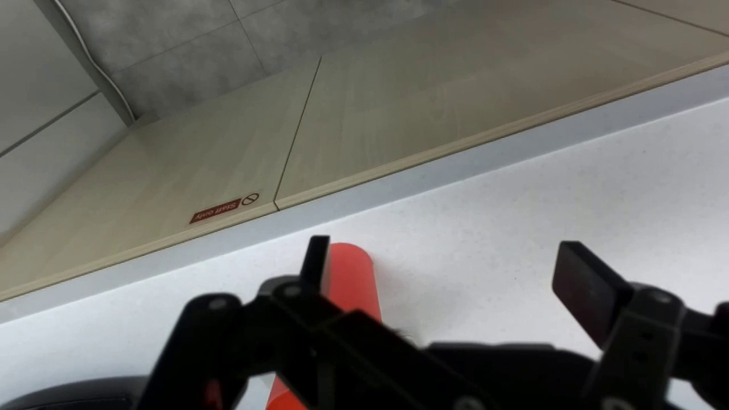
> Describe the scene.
A black gripper reaches over a white, lightly speckled countertop, with a red cylindrical object partly hidden behind its left finger. Beyond the counter's edge are pale wood-look cabinet fronts and a grey tiled floor. A dark, rounded object is partly visible at the lower left.
> Please compare the surface at x=211, y=63 and the surface at x=349, y=207 and say which is nearer to the camera.
the surface at x=349, y=207
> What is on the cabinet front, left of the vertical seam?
A small red label with white text, next to a round prohibition-style symbol.
